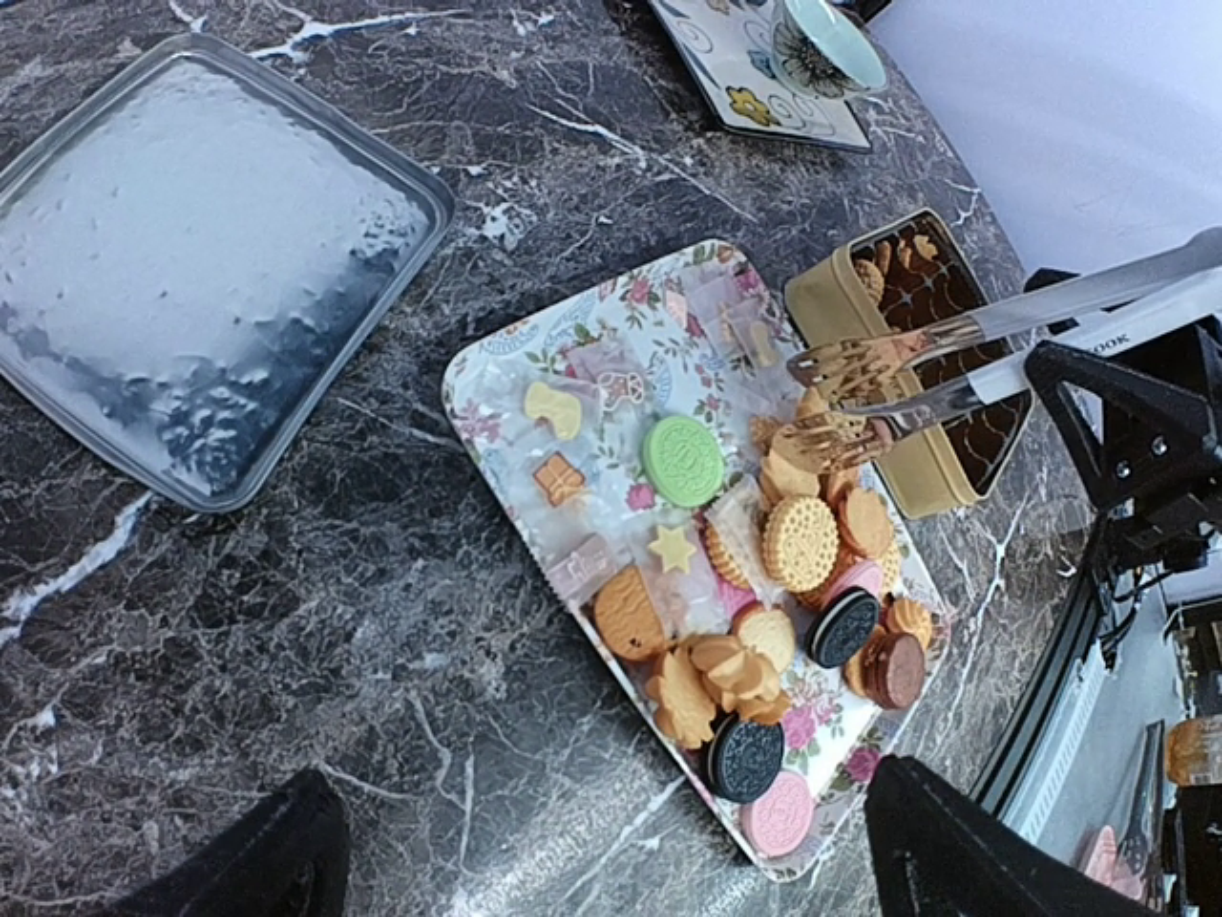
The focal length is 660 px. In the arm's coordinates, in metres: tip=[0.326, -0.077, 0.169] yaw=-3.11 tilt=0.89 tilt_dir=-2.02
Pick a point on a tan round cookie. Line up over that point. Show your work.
Tan round cookie: at (625, 619)
Where the gripper would land: (397, 734)
Gap right in the picture ≈ 0.090 m
Gap up in the picture ≈ 0.048 m
Picture right, in the arm's axes = (cos(yaw), sin(yaw)) = (cos(-3.11), sin(-3.11)) = (-1.000, -0.032)
Picture up, in the arm's axes = (-sin(yaw), cos(yaw)) = (0.032, -1.000)
Move = gap right × picture right + gap up × picture up = 0.090 × (-1.000, -0.032) + 0.048 × (0.032, -1.000) = (-0.088, -0.051) m
Goal = tip + move = (0.326, -0.077) + (-0.088, -0.051) = (0.238, -0.128) m
Length of the move = √((-0.088)² + (-0.051)²) = 0.102 m
Lined up before the move (within 0.02 m)? 0.102 ≥ 0.02, so no
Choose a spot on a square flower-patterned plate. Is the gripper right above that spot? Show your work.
Square flower-patterned plate: at (837, 734)
Where the gripper would land: (397, 734)
Gap right in the picture ≈ 0.232 m
Gap up in the picture ≈ -0.013 m
Picture right, in the arm's axes = (cos(yaw), sin(yaw)) = (cos(-3.11), sin(-3.11)) = (-1.000, -0.032)
Picture up, in the arm's axes = (-sin(yaw), cos(yaw)) = (0.032, -1.000)
Move = gap right × picture right + gap up × picture up = 0.232 × (-1.000, -0.032) + (-0.013) × (0.032, -1.000) = (-0.232, 0.006) m
Goal = tip + move = (0.326, -0.077) + (-0.232, 0.006) = (0.094, -0.071) m
Length of the move = √((-0.232)² + 0.006²) = 0.232 m
Lined up (within 0.02 m)? 0.232 ≥ 0.02, so no
